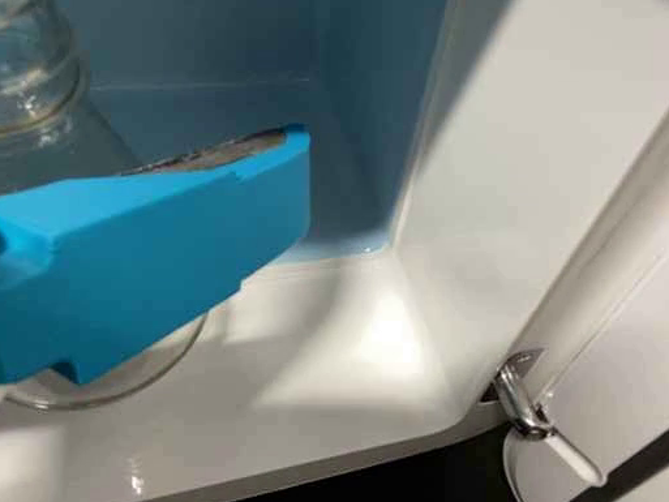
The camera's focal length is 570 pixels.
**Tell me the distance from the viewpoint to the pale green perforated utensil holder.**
Not in this picture.

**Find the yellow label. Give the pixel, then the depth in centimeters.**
No yellow label visible.

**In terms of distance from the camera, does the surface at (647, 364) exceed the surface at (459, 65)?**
No.

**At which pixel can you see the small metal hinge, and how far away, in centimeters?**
(524, 400), 18.4 cm

